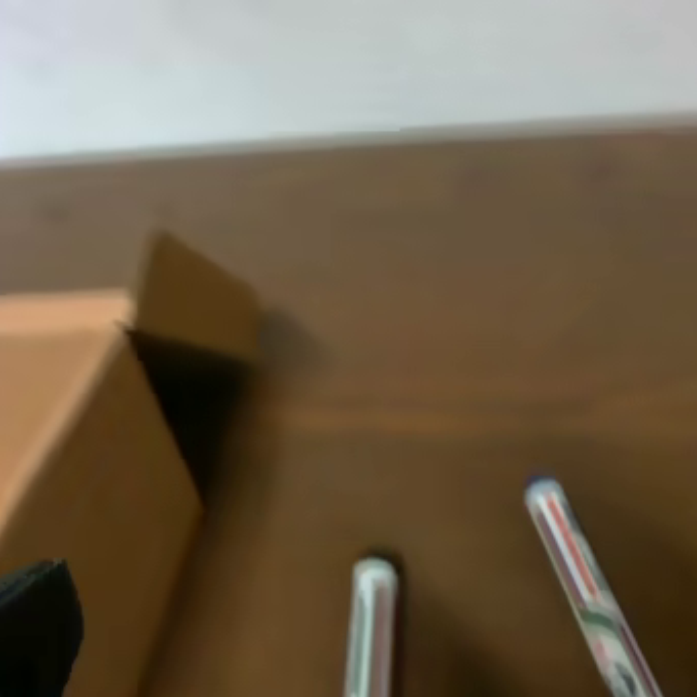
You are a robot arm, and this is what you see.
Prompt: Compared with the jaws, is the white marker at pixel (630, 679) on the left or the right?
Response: right

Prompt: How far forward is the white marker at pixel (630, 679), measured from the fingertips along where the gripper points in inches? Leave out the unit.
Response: 2.9

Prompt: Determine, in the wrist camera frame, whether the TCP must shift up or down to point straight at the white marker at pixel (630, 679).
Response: down

